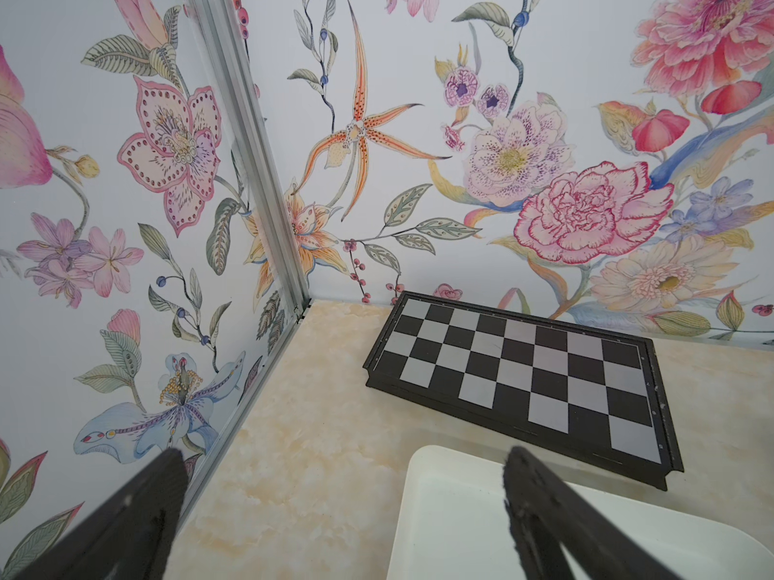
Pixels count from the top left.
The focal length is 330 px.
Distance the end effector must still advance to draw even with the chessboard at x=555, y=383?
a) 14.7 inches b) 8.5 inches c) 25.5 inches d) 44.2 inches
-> b) 8.5 inches
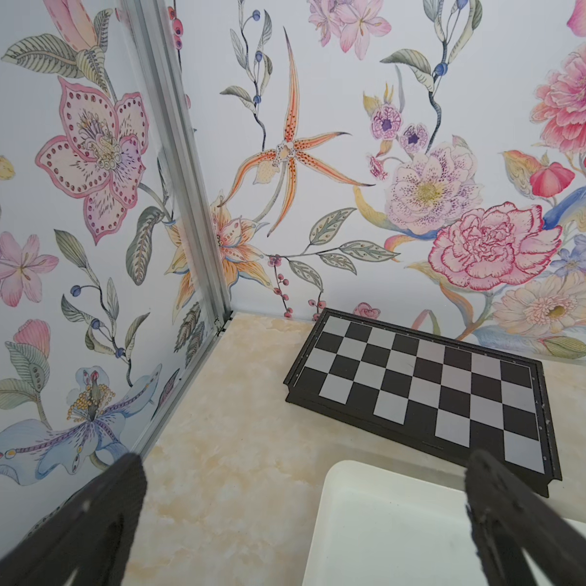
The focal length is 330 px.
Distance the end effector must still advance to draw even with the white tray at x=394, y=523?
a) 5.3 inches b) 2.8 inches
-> a) 5.3 inches
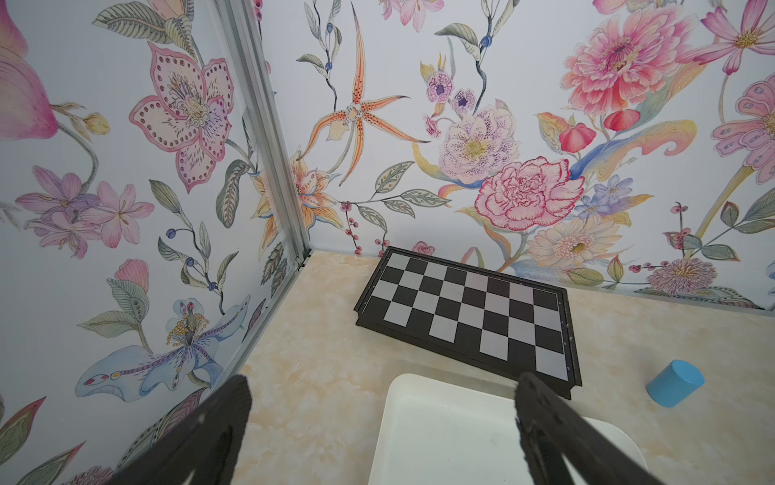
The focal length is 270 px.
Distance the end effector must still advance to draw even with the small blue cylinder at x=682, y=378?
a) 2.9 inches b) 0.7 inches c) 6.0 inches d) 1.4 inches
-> c) 6.0 inches
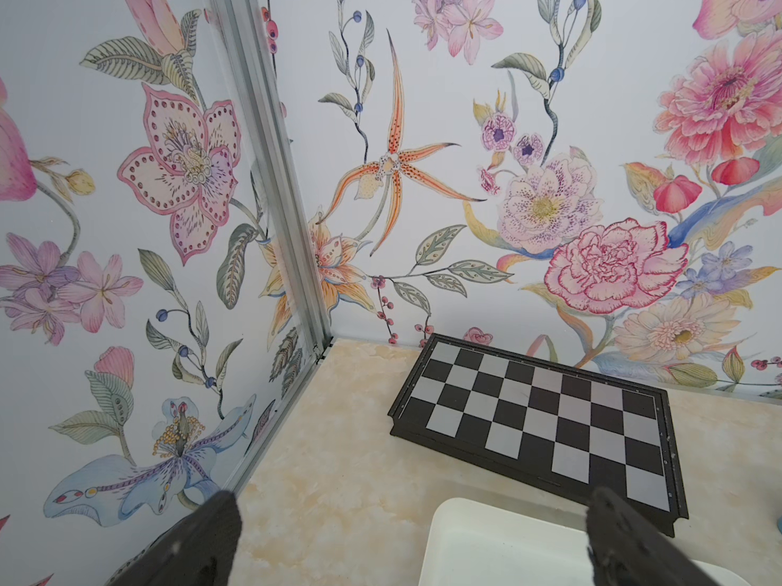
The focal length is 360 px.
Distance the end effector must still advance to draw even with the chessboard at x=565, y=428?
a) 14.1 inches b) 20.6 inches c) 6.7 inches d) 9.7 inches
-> d) 9.7 inches
